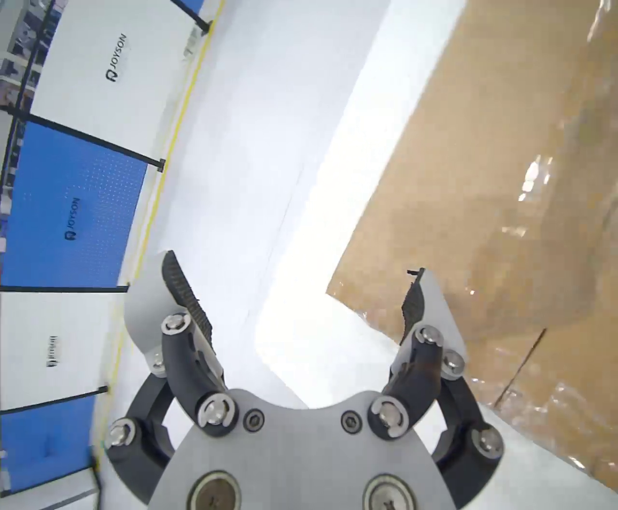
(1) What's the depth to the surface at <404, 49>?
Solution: 32.8 centimetres
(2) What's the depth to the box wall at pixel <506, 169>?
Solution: 12.6 centimetres
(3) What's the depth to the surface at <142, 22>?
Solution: 170.5 centimetres
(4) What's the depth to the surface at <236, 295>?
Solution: 145.3 centimetres
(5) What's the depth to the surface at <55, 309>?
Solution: 208.5 centimetres
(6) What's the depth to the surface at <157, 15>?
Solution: 175.0 centimetres
